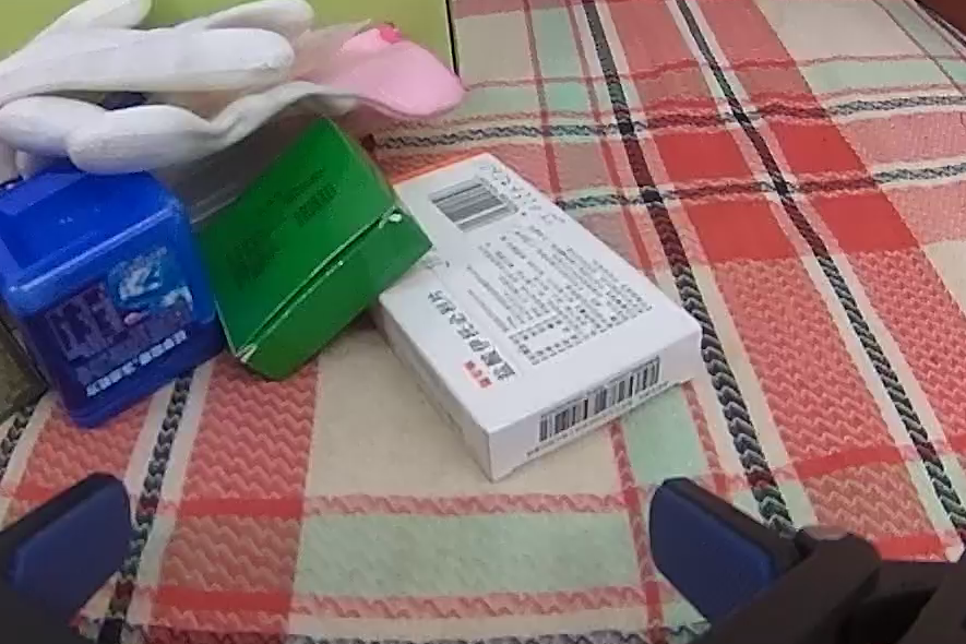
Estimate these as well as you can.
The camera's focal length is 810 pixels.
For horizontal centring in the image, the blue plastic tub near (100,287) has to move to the right.
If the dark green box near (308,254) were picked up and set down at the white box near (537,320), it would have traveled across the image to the right.
